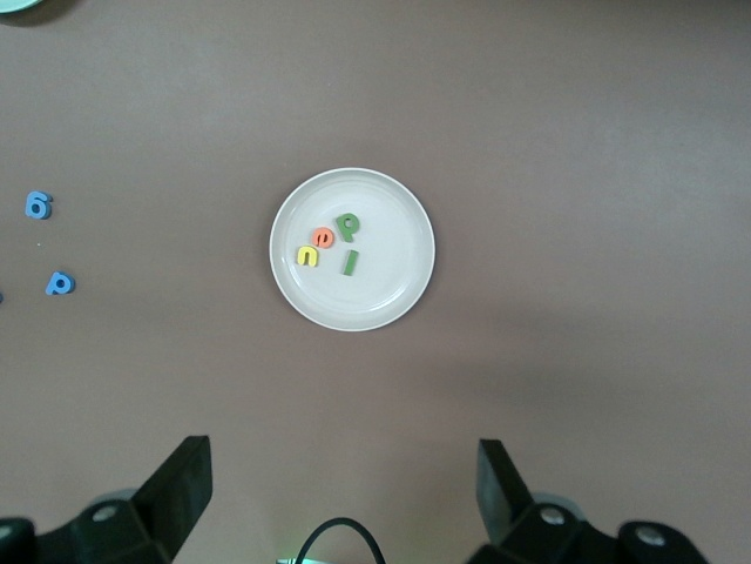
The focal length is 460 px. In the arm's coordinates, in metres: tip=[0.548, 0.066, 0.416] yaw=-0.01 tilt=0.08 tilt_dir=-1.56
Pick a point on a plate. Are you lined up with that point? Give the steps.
Plate: pixel (356, 284)
Where the gripper would land: (366, 266)
Gap right in the image: about -0.014 m
Gap up in the image: about -0.023 m
Image right, in the arm's axes = (cos(yaw), sin(yaw)) = (cos(-0.01), sin(-0.01)) = (1.000, -0.010)
Image up, in the arm's axes = (-sin(yaw), cos(yaw)) = (0.010, 1.000)
Move = gap right * image right + gap up * image up = -0.014 * (1.000, -0.010) + (-0.023) * (0.010, 1.000) = (-0.014, -0.023) m
Goal = tip + move = (0.548, 0.066) + (-0.014, -0.023) = (0.534, 0.043) m
Length of the move = sqrt((-0.014)^2 + (-0.023)^2) = 0.027 m
Lined up (within 0.02 m)? 0.027 >= 0.02, so no
